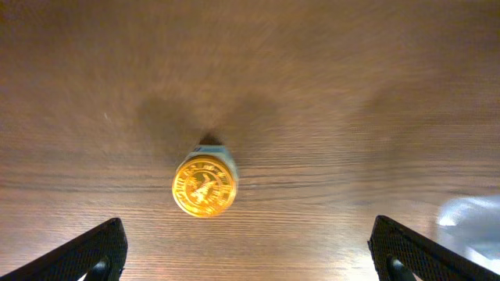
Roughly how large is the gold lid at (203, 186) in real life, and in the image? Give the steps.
Real span ≈ 4.0 cm
Endpoints: (175, 201), (231, 173)
Apparent span = √((231 − 175)² + (201 − 173)²) = 63 px
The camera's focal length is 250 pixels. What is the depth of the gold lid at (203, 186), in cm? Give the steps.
Distance from the camera = focal length × real span / apparent span = 250 × 4.0 / 63 = 15.9 cm
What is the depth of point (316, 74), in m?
0.21
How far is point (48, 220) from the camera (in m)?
0.21
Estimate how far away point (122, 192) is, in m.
0.21
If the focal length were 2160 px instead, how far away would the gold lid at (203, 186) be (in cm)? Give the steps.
Distance from the camera = focal length × real span / apparent span = 2160 × 4.0 / 63 = 137.1 cm
